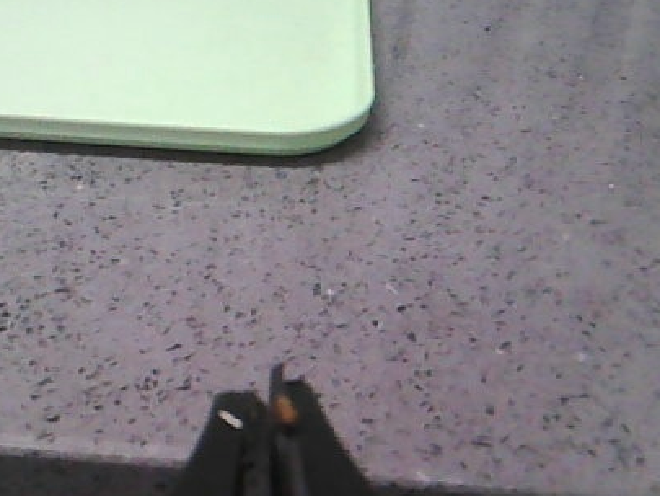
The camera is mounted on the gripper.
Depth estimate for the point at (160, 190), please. 26.0cm
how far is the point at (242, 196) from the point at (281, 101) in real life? 6.7cm
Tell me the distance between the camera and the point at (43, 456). 17.2cm
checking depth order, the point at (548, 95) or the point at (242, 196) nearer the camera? The point at (242, 196)
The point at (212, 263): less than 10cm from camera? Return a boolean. False
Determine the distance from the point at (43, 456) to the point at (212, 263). 7.7cm
